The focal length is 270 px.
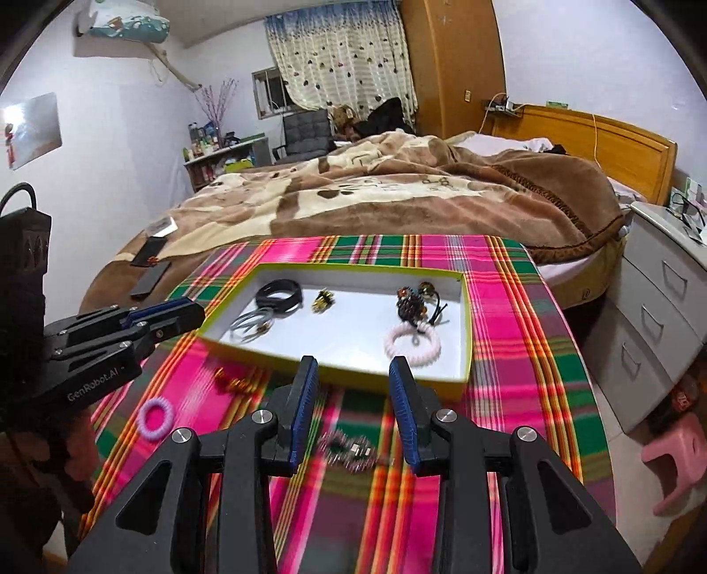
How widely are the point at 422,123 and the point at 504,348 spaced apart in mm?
2454

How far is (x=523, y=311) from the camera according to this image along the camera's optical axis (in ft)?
0.912

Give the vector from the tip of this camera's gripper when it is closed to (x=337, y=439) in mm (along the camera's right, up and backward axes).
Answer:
(-12, -77, -65)

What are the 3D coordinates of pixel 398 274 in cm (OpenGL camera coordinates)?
(5.7, 2.6, -32.5)

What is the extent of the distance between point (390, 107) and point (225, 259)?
2432 millimetres

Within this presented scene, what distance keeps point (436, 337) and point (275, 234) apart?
21.74 inches

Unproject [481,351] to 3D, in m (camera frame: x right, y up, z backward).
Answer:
(0.130, -0.056, -0.246)

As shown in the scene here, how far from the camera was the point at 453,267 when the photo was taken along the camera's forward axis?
1.198 ft

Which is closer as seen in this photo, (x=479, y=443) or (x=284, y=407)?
(x=479, y=443)

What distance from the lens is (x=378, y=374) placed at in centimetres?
20.7

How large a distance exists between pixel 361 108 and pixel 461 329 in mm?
2658

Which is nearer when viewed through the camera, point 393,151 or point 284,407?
point 284,407

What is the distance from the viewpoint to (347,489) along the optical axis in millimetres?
162

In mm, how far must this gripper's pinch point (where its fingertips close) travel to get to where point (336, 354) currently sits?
142

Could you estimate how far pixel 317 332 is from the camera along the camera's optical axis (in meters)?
0.298

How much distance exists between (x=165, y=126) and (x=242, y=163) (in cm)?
86.7

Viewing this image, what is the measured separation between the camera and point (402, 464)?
0.570ft

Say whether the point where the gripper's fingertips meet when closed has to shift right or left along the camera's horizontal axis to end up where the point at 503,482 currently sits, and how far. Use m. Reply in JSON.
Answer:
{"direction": "right", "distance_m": 0.046}

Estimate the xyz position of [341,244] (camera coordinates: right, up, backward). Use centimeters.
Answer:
(-1.8, 8.9, -46.1)

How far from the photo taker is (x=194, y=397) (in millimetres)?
238

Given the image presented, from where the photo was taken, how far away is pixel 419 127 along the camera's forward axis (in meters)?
2.146

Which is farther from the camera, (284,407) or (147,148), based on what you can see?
(147,148)

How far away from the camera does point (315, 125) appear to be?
2163 millimetres

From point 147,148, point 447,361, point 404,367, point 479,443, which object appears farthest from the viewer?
point 147,148

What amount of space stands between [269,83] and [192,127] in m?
0.887

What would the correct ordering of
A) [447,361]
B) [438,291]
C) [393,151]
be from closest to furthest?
[447,361] → [438,291] → [393,151]

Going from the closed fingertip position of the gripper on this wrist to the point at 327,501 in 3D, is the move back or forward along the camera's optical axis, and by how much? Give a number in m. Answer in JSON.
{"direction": "forward", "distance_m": 0.026}
